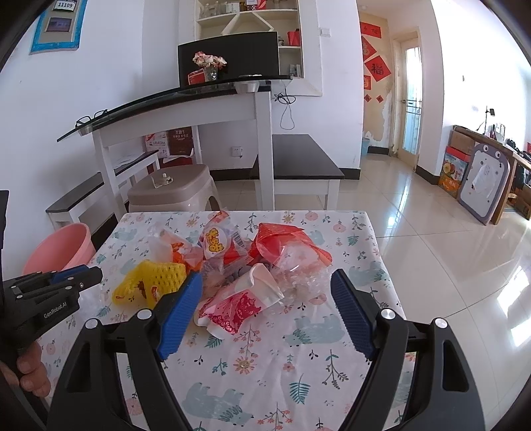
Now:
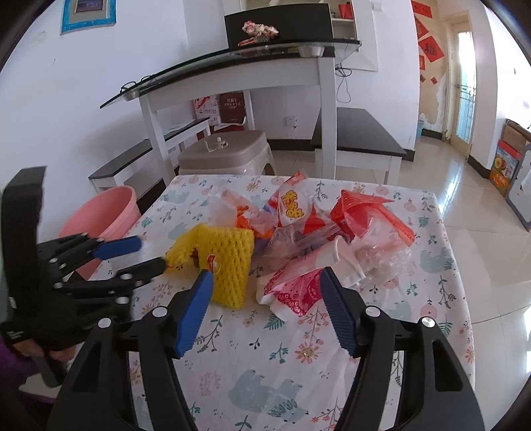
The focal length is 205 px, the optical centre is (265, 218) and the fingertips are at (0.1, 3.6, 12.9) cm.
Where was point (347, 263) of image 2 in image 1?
[266, 286]
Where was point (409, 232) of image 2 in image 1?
[327, 254]
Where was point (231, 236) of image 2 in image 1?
[167, 270]
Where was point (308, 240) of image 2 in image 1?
[228, 270]
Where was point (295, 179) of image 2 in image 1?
[220, 217]
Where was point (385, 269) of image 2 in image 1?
[305, 288]
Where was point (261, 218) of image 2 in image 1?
[193, 253]
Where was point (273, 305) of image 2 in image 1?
[209, 326]
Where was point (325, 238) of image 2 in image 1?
[248, 266]
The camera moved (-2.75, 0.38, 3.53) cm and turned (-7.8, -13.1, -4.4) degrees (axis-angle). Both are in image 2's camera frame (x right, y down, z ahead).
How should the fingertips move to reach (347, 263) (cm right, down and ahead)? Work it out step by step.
Same point in image 1: (266, 286)
Lens distortion: too large to triangulate
Estimated depth ≈ 15.4 cm
Right of the camera ≈ 6.6 cm
Down from the camera ≈ 3.6 cm
Offset = (right, down, depth) − fingertips = (6.6, 3.6, 15.4) − (0.1, 3.6, 12.9) = (6.5, 0.0, 2.5) cm
Would closing now pinch that exact spot? no
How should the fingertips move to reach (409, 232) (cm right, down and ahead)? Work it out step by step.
Same point in image 1: (327, 254)
Lens distortion: too large to triangulate
Estimated depth ≈ 15.8 cm
Right of the camera ≈ 13.5 cm
Down from the camera ≈ 1.4 cm
Offset = (right, down, depth) − fingertips = (13.5, 1.4, 15.8) − (0.1, 3.6, 12.9) = (13.4, -2.2, 2.9) cm
Would closing now pinch that exact spot? no
